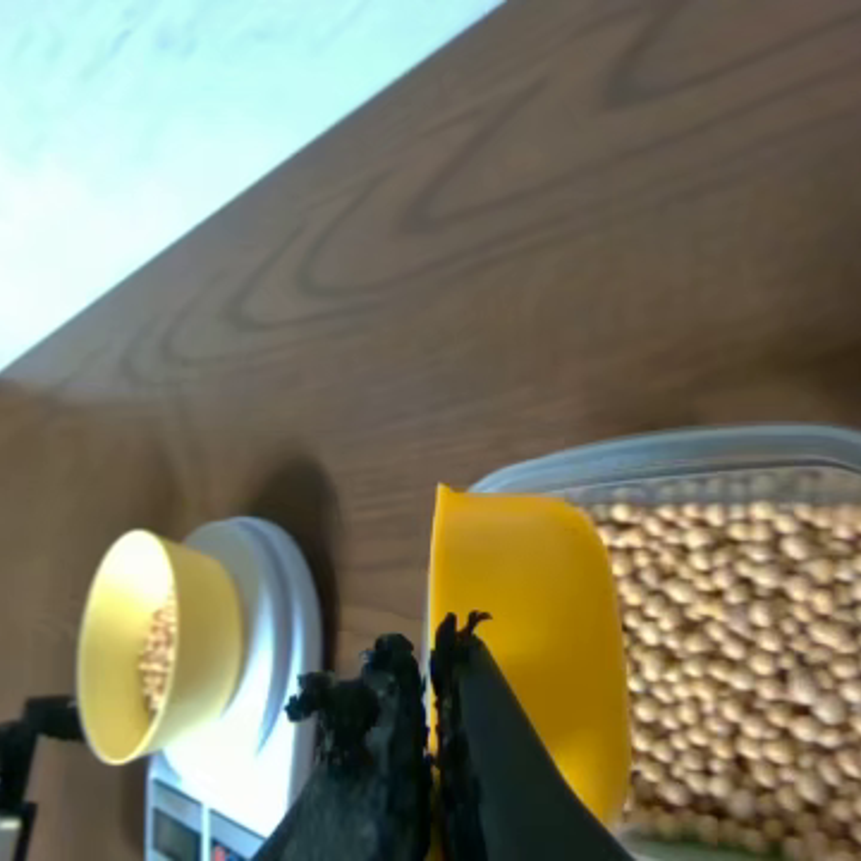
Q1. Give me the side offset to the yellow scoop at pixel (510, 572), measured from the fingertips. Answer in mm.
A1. 15 mm right

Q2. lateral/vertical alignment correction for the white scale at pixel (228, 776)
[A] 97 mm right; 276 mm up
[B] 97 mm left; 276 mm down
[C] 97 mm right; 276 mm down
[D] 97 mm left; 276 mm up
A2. B

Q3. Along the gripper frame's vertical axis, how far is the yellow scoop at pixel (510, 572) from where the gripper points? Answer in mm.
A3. 5 mm up

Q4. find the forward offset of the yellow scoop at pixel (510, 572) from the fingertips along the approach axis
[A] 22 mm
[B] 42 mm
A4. A

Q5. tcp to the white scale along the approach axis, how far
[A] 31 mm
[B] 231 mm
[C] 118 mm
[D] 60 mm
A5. B

